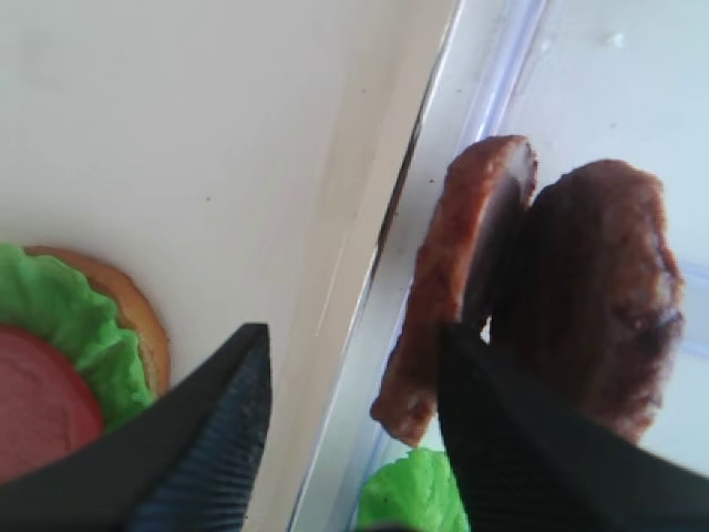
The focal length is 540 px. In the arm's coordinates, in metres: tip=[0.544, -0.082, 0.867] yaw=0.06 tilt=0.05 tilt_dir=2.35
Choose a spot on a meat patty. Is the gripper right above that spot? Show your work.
Meat patty: pixel (587, 316)
Where the gripper would land: (362, 240)
Gap right in the image ≈ 0.052 m
Gap up in the image ≈ 0.010 m (as if seen from straight overhead; perspective puts the point's pixel below the landing spot)
Image right, in the arm's axes = (cos(yaw), sin(yaw)) = (cos(0.06), sin(0.06)) = (0.998, 0.060)
Image up, in the arm's axes = (-sin(yaw), cos(yaw)) = (-0.060, 0.998)
Move = gap right * image right + gap up * image up = 0.052 * (0.998, 0.060) + 0.010 * (-0.060, 0.998) = (0.051, 0.013) m
New position = tip + move = (0.544, -0.082) + (0.051, 0.013) = (0.595, -0.069) m
Length of the move = sqrt(0.051^2 + 0.013^2) = 0.053 m
Lined up (within 0.02 m)? 0.053 >= 0.02, so no
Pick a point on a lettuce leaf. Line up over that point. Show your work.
Lettuce leaf: pixel (48, 298)
Where the gripper would land: (362, 240)
Gap right in the image ≈ -0.108 m
Gap up in the image ≈ -0.017 m
Image right, in the arm's axes = (cos(yaw), sin(yaw)) = (cos(0.06), sin(0.06)) = (0.998, 0.060)
Image up, in the arm's axes = (-sin(yaw), cos(yaw)) = (-0.060, 0.998)
Move = gap right * image right + gap up * image up = -0.108 * (0.998, 0.060) + (-0.017) * (-0.060, 0.998) = (-0.107, -0.023) m
New position = tip + move = (0.544, -0.082) + (-0.107, -0.023) = (0.437, -0.105) m
Length of the move = sqrt((-0.107)^2 + (-0.023)^2) = 0.109 m
Lined up before the move (within 0.02 m)? 0.109 >= 0.02, so no
